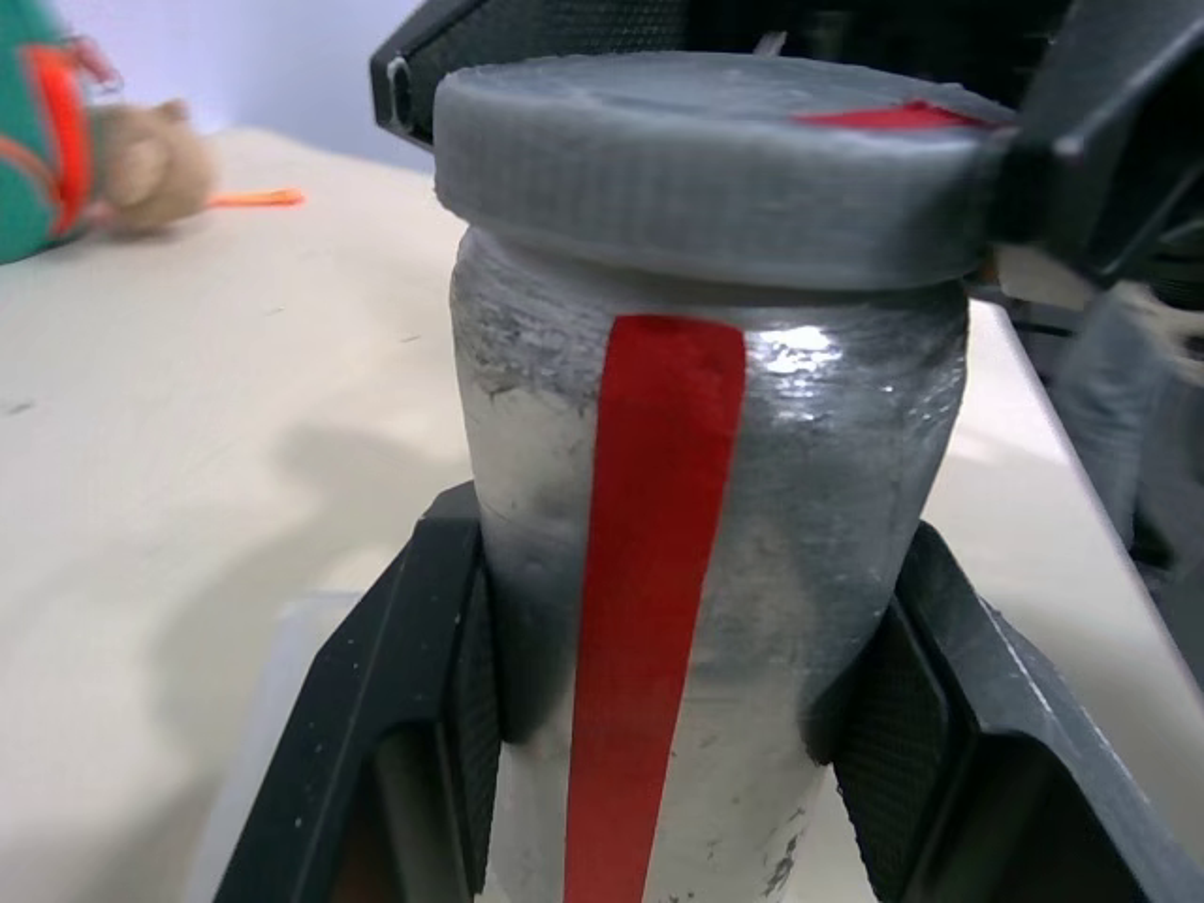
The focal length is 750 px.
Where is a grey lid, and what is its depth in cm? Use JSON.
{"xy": [680, 164], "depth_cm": 5.1}
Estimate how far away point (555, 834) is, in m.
0.080
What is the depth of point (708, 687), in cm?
6.5
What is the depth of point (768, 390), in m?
0.054
